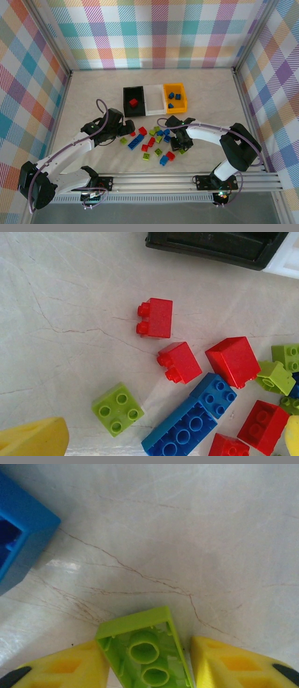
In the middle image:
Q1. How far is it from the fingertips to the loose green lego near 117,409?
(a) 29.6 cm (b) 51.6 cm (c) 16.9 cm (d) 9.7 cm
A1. d

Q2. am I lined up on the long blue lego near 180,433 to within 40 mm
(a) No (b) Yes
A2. a

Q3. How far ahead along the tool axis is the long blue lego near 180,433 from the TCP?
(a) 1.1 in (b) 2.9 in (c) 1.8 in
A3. b

